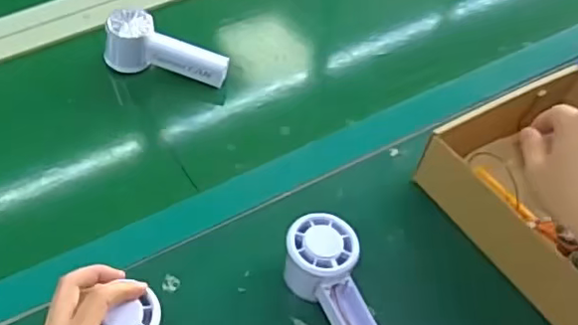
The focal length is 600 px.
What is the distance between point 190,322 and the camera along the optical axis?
53.0 cm

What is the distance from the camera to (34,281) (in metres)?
0.552

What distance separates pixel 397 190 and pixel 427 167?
0.155 ft

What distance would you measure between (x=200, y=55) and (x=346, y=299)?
0.327 metres

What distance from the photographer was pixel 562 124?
48.6cm

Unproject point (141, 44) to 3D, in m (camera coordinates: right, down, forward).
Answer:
(-0.178, -0.140, 0.682)

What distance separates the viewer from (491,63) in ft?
2.596

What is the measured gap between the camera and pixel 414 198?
651mm

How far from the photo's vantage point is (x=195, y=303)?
0.547 metres

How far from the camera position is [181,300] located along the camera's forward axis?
0.547 metres

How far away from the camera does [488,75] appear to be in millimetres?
784

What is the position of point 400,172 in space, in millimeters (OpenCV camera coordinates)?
(107, 10, 653)

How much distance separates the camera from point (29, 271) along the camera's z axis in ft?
1.810

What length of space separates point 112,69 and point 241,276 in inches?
12.41

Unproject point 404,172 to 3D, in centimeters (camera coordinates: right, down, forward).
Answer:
(11.0, 1.0, 65.2)
